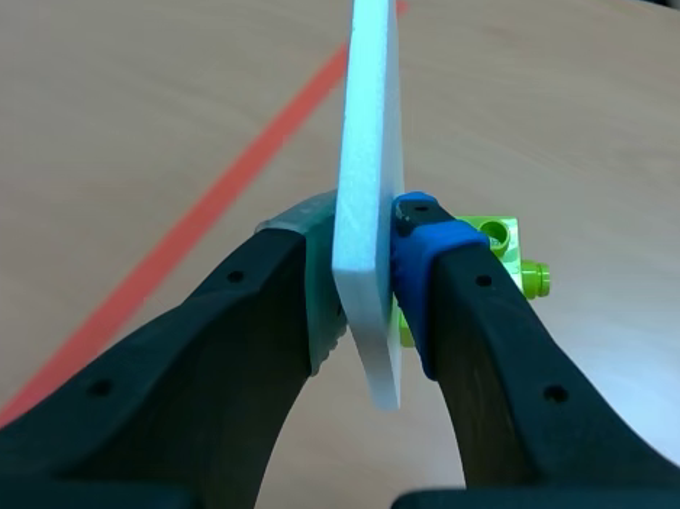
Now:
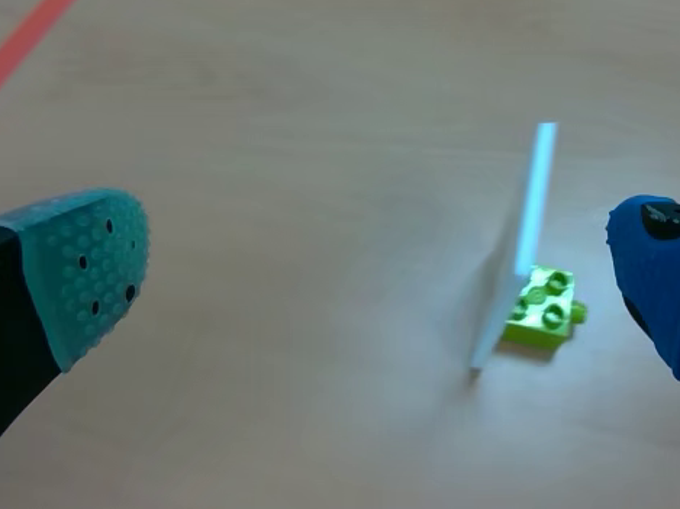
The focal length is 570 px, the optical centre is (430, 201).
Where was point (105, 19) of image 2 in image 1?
[329, 135]
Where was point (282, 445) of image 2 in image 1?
out of view
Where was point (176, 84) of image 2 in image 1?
hidden
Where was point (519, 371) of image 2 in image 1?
out of view
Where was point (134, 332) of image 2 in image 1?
[337, 489]
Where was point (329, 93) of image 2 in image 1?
[542, 250]
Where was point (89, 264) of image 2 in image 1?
on the gripper
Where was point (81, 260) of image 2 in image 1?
on the gripper
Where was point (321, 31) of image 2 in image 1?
[534, 177]
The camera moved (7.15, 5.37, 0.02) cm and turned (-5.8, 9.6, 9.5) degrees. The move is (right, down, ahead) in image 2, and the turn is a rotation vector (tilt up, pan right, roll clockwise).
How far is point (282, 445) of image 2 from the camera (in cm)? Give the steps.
Match in image 1: out of view, so can't triangulate
Depth by eye: about 24.0 cm
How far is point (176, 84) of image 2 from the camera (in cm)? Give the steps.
Match in image 1: hidden, so can't triangulate
Depth by eye: about 34.4 cm
